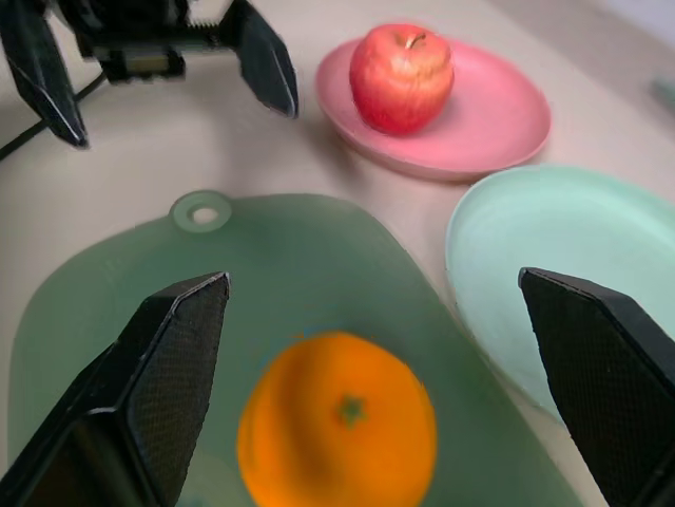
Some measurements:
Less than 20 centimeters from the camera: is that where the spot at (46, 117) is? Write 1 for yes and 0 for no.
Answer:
1
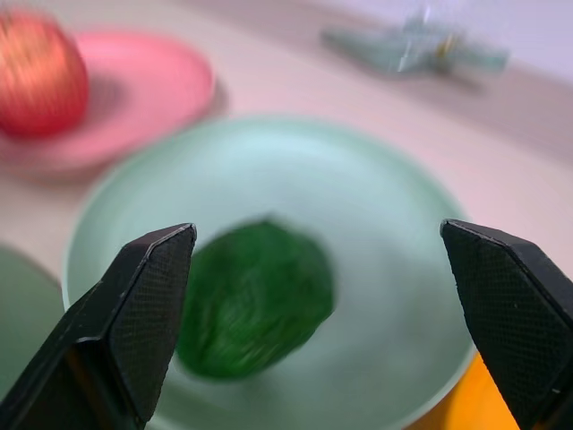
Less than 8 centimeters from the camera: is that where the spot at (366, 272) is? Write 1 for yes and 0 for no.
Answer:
0
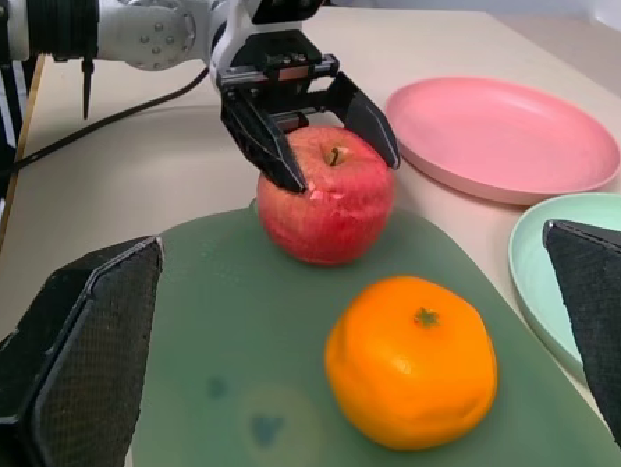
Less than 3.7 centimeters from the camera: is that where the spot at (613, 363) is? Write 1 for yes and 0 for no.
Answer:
0
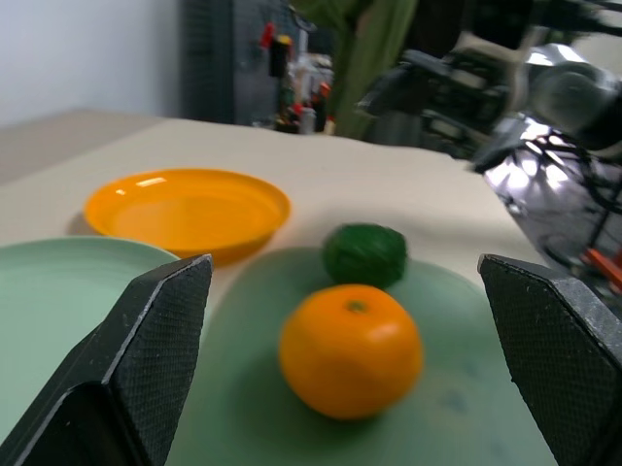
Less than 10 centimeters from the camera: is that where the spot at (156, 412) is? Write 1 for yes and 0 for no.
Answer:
1
